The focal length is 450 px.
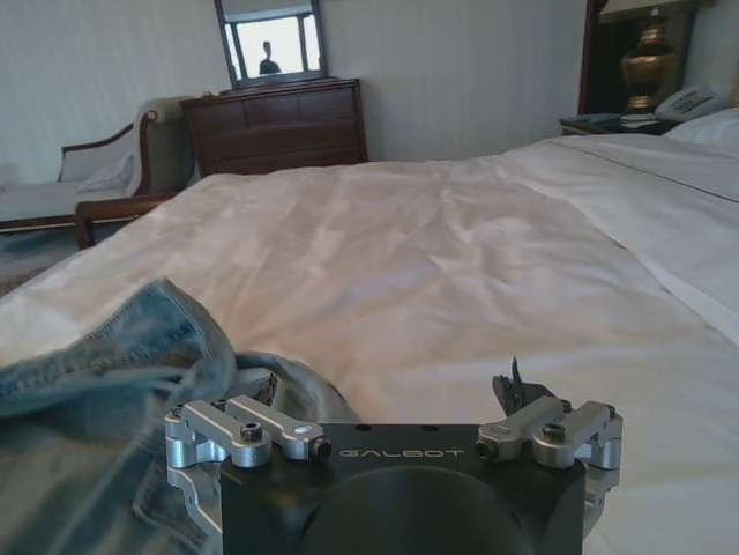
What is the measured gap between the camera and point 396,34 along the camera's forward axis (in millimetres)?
3153

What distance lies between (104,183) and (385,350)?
9.904 feet

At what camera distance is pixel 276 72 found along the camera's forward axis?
3236 millimetres

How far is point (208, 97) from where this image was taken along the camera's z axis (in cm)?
291.2

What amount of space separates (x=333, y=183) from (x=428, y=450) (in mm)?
1272

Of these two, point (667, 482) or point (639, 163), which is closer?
point (667, 482)

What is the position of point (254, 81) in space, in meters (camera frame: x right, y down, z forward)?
(-0.790, -1.434, 3.258)

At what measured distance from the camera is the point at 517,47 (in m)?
3.176

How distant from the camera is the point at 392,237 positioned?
0.863 metres

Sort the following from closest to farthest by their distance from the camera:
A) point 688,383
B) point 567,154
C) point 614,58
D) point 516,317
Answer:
point 688,383, point 516,317, point 567,154, point 614,58

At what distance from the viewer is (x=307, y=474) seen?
4.43 inches

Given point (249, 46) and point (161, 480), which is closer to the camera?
point (161, 480)

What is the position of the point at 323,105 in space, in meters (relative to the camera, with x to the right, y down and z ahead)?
(-0.256, -1.117, 2.898)

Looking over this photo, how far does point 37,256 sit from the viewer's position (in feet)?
10.138

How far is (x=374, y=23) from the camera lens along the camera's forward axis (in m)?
3.127

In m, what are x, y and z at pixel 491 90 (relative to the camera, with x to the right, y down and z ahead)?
(0.934, -1.383, 3.294)

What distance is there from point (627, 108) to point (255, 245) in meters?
2.074

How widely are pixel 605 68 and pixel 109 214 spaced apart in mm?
3190

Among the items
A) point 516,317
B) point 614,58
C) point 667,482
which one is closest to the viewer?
point 667,482

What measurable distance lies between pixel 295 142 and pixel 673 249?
2670 millimetres

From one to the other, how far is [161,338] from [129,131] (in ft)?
11.224

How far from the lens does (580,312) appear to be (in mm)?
567
